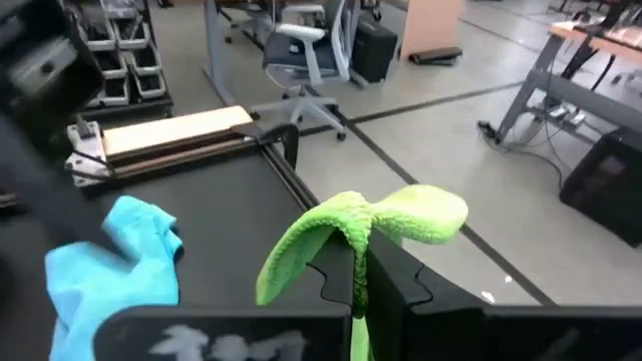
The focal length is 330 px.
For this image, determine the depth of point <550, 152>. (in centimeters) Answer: About 247 centimeters
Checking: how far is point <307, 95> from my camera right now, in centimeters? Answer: About 238 centimeters
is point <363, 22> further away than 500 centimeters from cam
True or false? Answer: False
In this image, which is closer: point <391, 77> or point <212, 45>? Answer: Point <212, 45>
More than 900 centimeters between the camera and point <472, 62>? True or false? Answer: False
